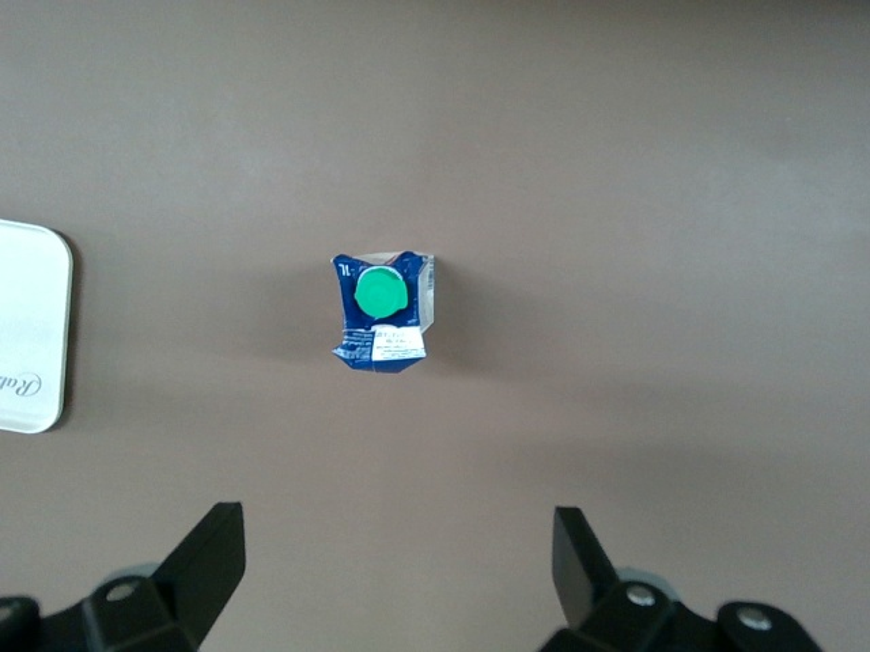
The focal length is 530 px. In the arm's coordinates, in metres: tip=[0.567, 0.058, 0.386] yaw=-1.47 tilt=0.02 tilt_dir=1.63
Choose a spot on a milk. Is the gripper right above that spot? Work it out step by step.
Milk: at (382, 310)
Spot straight below the gripper: (432, 343)
Error right in the picture ≈ -0.026 m
Error up in the picture ≈ 0.051 m
Picture right, in the arm's axes = (cos(yaw), sin(yaw)) = (cos(-1.47), sin(-1.47)) = (0.101, -0.995)
Picture up, in the arm's axes = (-sin(yaw), cos(yaw)) = (0.995, 0.101)
Move = error right * picture right + error up * picture up = -0.026 * (0.101, -0.995) + 0.051 * (0.995, 0.101) = (0.048, 0.031) m
Goal = tip + move = (0.567, 0.058) + (0.048, 0.031) = (0.615, 0.089) m
Distance to move = sqrt(0.048^2 + 0.031^2) = 0.057 m
Lined up (within 0.02 m)? 0.057 >= 0.02, so no
